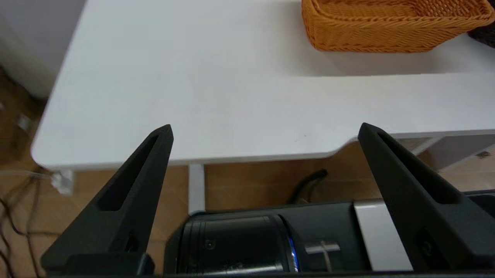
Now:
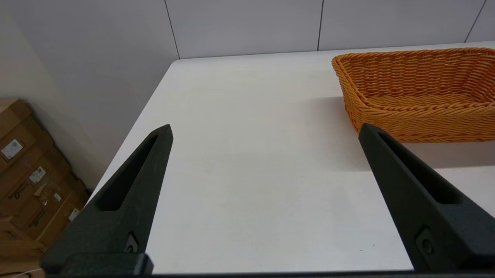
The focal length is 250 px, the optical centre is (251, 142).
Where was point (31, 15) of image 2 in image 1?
out of view
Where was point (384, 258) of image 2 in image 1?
[314, 144]
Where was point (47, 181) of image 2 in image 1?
out of view
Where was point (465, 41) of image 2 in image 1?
out of view
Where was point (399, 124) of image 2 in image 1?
[344, 33]
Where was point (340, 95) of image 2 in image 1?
[298, 0]
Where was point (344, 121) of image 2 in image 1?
[299, 28]
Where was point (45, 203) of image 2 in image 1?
out of view
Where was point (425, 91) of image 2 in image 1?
[378, 0]
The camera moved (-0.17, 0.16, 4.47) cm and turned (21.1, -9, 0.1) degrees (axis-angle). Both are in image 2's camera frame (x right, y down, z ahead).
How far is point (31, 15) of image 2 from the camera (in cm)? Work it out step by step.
Same point in image 1: out of view, so can't triangulate
Estimated depth: about 66.5 cm
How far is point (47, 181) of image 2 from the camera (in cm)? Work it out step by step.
Same point in image 1: out of view, so can't triangulate
Estimated depth: about 105.3 cm
